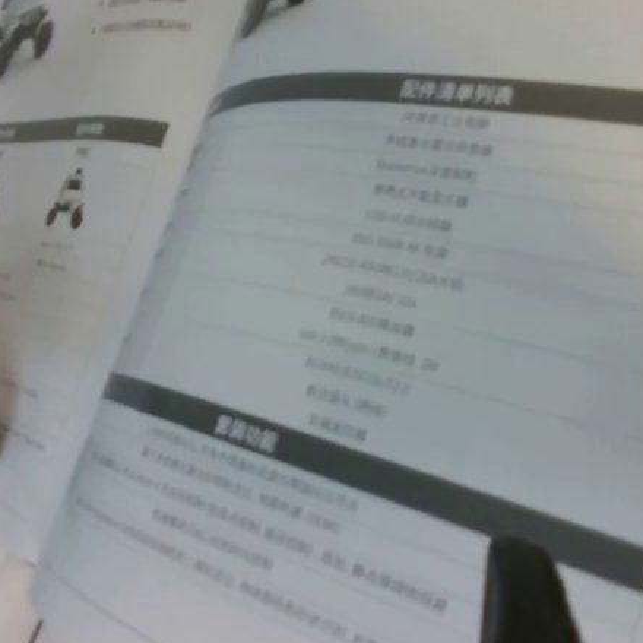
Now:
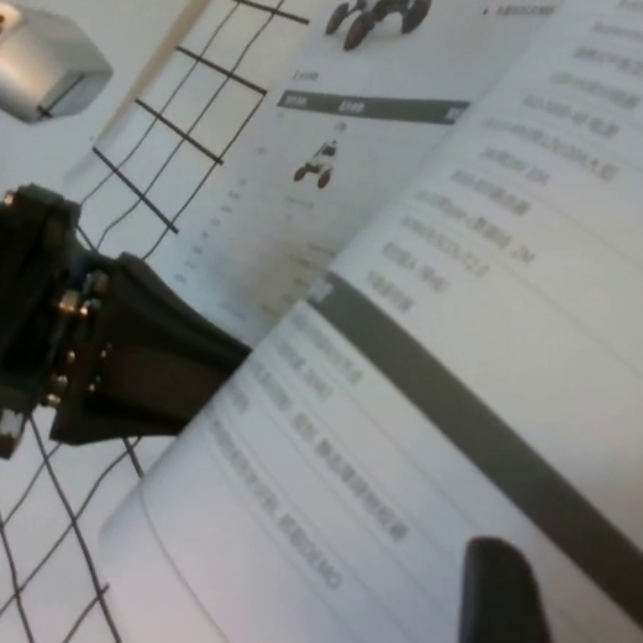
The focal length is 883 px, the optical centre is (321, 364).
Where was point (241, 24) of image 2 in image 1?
out of view
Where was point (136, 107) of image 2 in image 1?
out of view
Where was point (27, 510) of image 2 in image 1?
out of view
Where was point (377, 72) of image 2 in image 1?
[20, 99]
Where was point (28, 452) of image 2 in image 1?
out of view
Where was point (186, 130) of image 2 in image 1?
out of view
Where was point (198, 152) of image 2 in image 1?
out of view
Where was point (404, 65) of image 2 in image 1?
[40, 88]
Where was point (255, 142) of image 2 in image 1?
out of view
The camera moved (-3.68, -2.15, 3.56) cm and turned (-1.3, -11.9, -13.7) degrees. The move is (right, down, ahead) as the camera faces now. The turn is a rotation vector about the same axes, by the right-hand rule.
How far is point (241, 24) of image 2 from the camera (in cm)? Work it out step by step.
Same point in image 1: out of view, so can't triangulate
Depth ≈ 45.2 cm
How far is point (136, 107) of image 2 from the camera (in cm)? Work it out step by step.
Same point in image 1: out of view, so can't triangulate
Depth ≈ 50.8 cm
